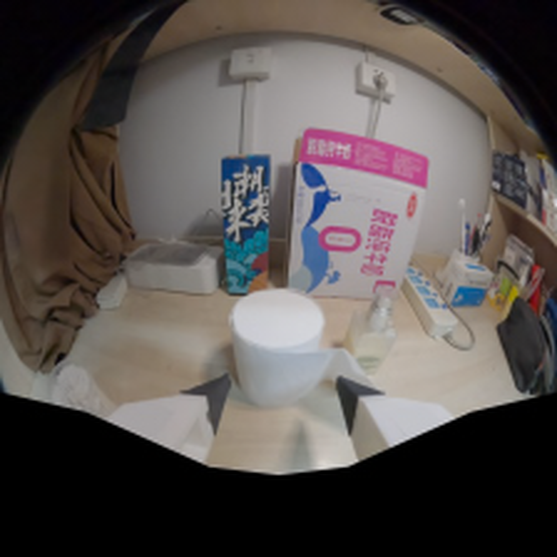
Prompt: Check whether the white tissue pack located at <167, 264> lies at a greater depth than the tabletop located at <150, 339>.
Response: Yes

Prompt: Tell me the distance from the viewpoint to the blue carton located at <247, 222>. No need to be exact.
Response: ~31 cm

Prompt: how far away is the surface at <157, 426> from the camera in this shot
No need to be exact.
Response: ~6 cm

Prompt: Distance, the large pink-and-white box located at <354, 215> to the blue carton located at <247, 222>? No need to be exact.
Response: ~16 cm

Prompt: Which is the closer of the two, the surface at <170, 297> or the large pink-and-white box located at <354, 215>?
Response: The large pink-and-white box located at <354, 215>

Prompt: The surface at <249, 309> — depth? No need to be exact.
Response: ~19 cm

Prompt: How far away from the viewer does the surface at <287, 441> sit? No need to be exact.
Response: ~17 cm

